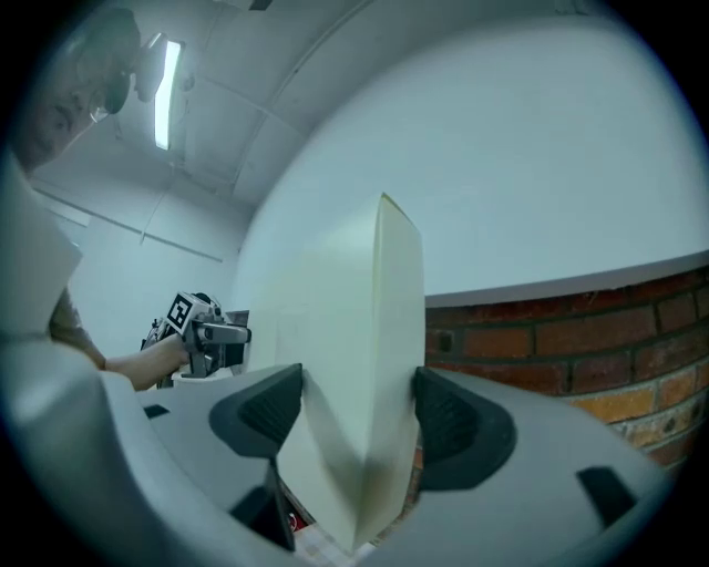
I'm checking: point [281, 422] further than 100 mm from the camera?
No
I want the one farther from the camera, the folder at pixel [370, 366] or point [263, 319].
Point [263, 319]
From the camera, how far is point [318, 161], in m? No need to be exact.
0.67 m
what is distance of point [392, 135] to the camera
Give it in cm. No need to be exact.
32 cm
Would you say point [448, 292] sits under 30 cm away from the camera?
Yes
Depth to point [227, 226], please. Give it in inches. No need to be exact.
84 in
